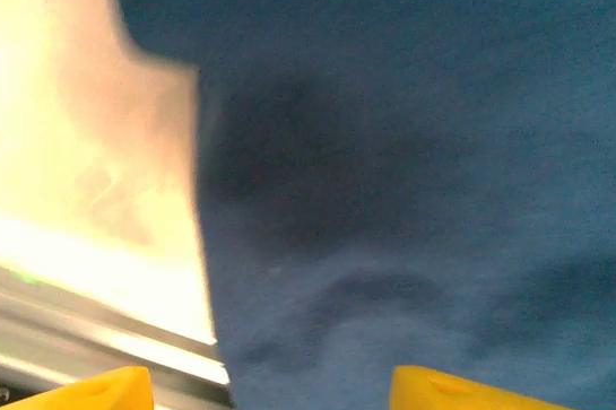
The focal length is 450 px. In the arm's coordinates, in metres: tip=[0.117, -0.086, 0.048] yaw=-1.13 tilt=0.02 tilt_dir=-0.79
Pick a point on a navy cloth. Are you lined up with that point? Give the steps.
Navy cloth: at (417, 129)
Where the gripper would land: (267, 296)
Error right in the image ≈ 0.033 m
Error up in the image ≈ 0.049 m
Image right, in the arm's axes = (cos(yaw), sin(yaw)) = (cos(-1.13), sin(-1.13)) = (0.427, -0.904)
Image up, in the arm's axes = (-sin(yaw), cos(yaw)) = (0.904, 0.427)
Move = error right × image right + error up × image up = 0.033 × (0.427, -0.904) + 0.049 × (0.904, 0.427) = (0.058, -0.009) m
Goal = tip + move = (0.117, -0.086) + (0.058, -0.009) = (0.175, -0.095) m
Length of the move = √(0.058² + (-0.009)²) = 0.059 m
Lined up (within 0.02 m)? 0.059 ≥ 0.02, so no
